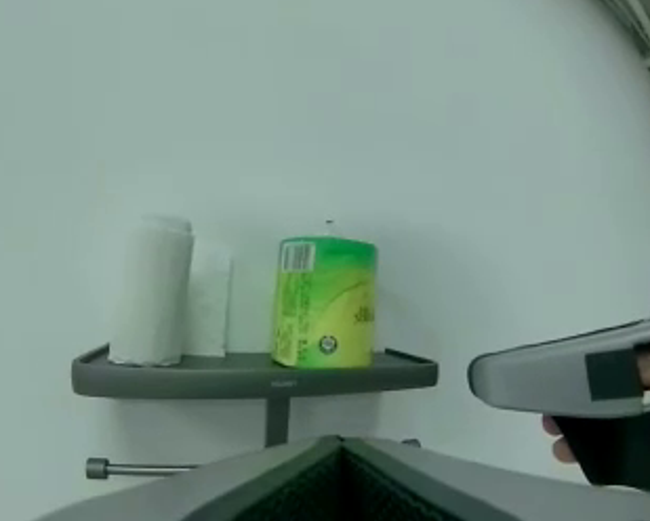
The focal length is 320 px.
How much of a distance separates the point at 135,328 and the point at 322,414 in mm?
203

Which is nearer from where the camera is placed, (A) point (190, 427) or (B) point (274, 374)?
(B) point (274, 374)

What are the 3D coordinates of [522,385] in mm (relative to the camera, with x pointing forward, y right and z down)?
(93, 69, 43)

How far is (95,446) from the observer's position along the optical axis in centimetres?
23.1

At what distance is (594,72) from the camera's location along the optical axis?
738mm

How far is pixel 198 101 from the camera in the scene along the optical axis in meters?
0.32

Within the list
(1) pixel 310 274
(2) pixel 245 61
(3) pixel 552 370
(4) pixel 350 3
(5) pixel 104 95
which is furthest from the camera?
(4) pixel 350 3

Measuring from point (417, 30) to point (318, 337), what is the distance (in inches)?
20.60

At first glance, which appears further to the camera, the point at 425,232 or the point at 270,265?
the point at 425,232

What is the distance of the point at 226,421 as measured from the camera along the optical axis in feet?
0.90

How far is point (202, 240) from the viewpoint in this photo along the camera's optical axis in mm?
299

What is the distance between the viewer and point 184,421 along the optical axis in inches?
10.32

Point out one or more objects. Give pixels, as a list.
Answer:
- thin holder bar [171, 467]

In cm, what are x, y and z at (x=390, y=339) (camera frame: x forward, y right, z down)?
(34.6, 7.4, 8.9)

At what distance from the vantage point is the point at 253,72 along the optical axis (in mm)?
350

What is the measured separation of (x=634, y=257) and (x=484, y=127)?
1.861ft

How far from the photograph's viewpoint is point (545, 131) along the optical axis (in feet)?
1.74

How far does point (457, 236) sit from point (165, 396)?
0.38 m
